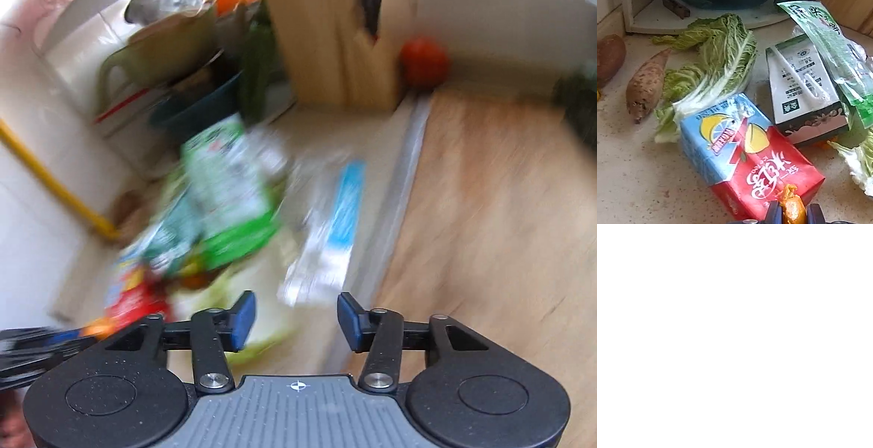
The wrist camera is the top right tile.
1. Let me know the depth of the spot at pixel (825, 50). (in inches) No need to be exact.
Approximately 11 in.
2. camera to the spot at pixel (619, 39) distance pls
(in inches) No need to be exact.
Approximately 12 in.
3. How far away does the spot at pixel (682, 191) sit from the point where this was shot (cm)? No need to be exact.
Approximately 22 cm.
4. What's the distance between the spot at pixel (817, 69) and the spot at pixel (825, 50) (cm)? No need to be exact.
Approximately 4 cm.
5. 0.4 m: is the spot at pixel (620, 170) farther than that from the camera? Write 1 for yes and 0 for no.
0
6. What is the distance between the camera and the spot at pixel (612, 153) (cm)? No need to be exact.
Approximately 24 cm.
